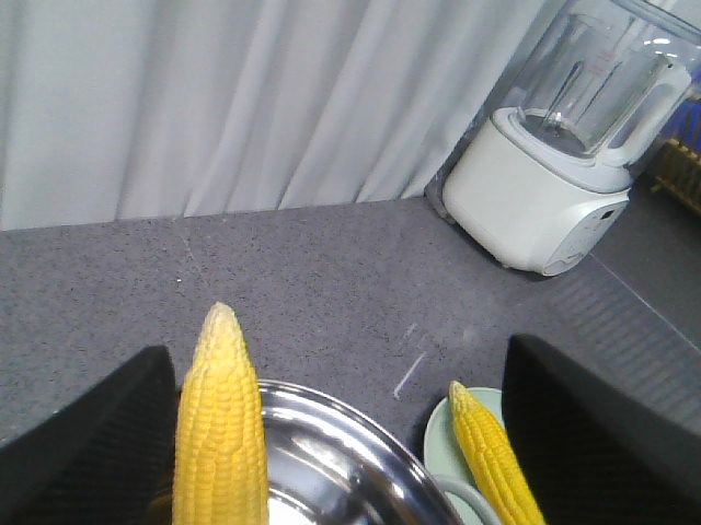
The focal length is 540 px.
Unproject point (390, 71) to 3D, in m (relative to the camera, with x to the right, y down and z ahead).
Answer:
(0.062, -0.196, 0.628)

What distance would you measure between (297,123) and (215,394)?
399 mm

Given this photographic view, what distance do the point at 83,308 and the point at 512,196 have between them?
20.94 inches

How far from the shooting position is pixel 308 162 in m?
0.657

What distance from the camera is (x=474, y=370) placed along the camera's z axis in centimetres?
60.7

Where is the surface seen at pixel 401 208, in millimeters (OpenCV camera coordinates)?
(96, -47, 803)

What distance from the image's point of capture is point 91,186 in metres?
0.518

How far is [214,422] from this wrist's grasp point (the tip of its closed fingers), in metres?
0.167

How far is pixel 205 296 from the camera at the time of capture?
553 mm

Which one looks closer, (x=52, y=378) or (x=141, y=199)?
(x=52, y=378)

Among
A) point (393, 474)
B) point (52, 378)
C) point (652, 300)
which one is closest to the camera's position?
point (393, 474)

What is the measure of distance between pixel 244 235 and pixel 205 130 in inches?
5.60

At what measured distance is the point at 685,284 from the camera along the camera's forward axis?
0.966 metres

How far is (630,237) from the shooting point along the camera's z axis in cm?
103.0

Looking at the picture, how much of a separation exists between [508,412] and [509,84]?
70.9 centimetres

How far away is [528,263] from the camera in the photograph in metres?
0.748

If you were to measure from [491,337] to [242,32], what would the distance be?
442mm

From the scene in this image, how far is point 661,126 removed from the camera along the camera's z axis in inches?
28.64

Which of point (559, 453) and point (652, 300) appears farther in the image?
point (652, 300)

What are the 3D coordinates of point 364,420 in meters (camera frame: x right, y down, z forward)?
(0.017, 0.110, 0.332)

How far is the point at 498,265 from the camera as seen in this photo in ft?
2.568

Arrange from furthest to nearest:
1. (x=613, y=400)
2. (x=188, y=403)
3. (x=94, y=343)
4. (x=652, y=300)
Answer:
(x=652, y=300)
(x=94, y=343)
(x=188, y=403)
(x=613, y=400)

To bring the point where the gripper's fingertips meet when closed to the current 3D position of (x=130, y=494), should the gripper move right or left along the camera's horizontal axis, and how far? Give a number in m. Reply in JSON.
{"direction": "left", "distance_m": 0.037}

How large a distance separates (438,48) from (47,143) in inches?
16.99

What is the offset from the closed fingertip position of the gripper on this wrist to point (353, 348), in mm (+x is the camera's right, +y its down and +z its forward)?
(17, 86, 457)

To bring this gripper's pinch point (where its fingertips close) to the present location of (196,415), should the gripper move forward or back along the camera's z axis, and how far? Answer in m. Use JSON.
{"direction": "forward", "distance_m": 0.146}
